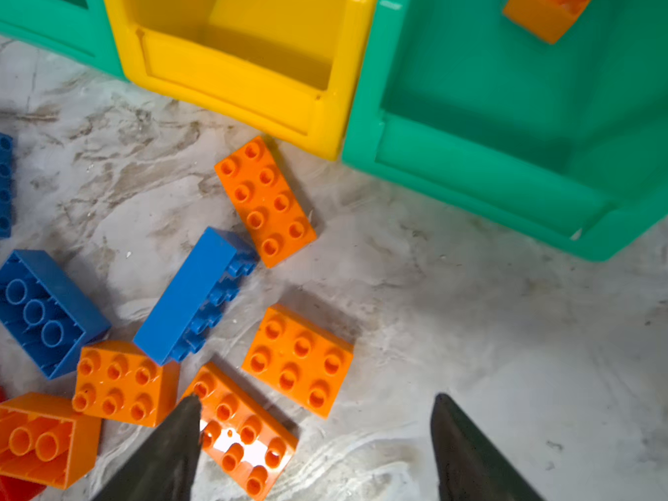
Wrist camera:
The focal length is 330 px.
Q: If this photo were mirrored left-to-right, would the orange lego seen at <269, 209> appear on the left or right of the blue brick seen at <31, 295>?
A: left
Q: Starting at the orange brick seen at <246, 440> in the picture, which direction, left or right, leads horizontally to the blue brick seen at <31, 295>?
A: left
